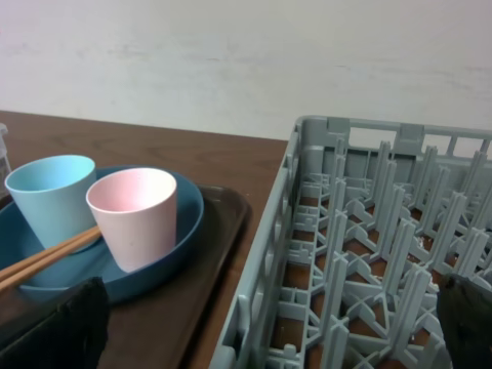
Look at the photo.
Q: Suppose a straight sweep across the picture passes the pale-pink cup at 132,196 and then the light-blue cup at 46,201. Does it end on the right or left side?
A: left
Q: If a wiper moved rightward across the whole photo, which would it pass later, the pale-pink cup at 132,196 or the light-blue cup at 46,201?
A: the pale-pink cup
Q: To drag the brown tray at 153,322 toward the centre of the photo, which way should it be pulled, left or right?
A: right
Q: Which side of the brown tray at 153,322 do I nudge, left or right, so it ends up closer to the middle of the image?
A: left
